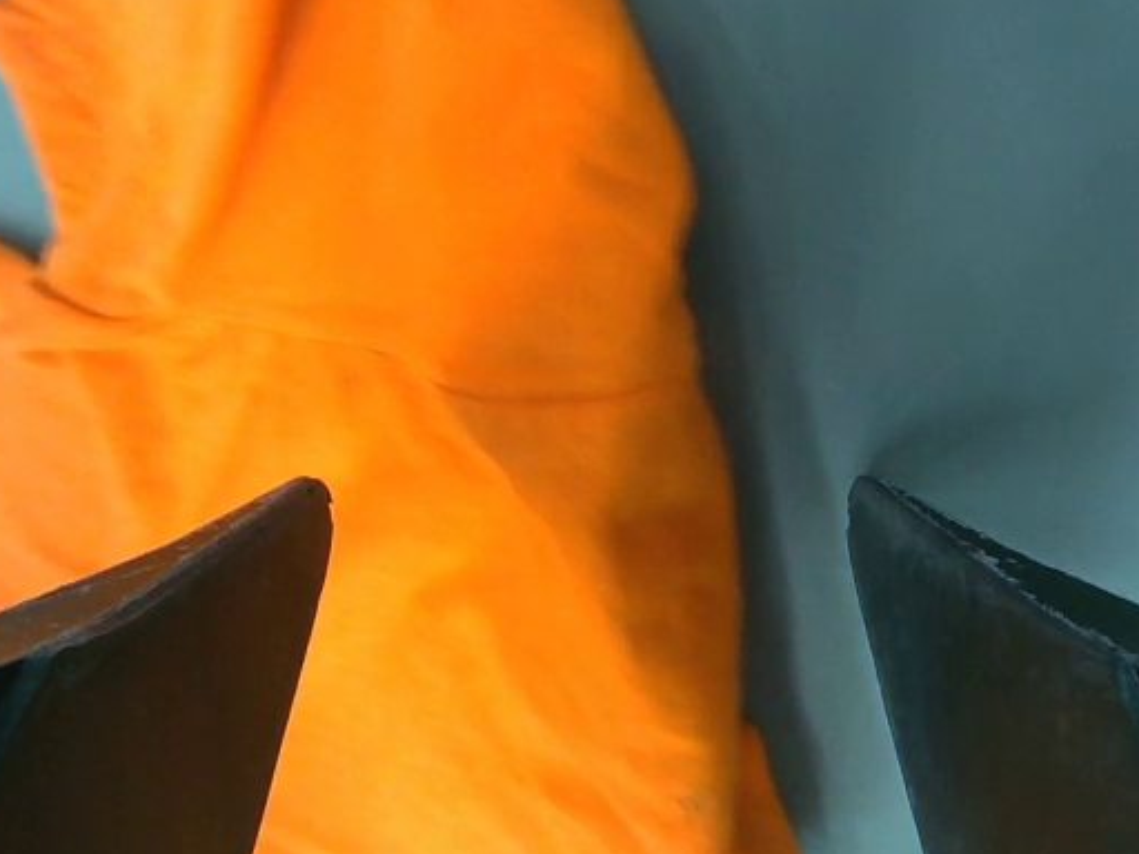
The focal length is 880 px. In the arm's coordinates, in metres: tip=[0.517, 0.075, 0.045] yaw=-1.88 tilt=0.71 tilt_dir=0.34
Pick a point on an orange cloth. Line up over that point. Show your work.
Orange cloth: at (339, 103)
Where the gripper would land: (587, 494)
Gap right in the picture ≈ -0.061 m
Gap up in the picture ≈ 0.063 m
Picture right, in the arm's axes = (cos(yaw), sin(yaw)) = (cos(-1.88), sin(-1.88)) = (-0.304, -0.953)
Picture up, in the arm's axes = (-sin(yaw), cos(yaw)) = (0.953, -0.304)
Move = gap right * picture right + gap up * picture up = -0.061 * (-0.304, -0.953) + 0.063 * (0.953, -0.304) = (0.079, 0.039) m
New position = tip + move = (0.517, 0.075) + (0.079, 0.039) = (0.596, 0.114) m
Length of the move = sqrt(0.079^2 + 0.039^2) = 0.088 m
Lined up to begin with (within 0.02 m)? 0.088 >= 0.02, so no
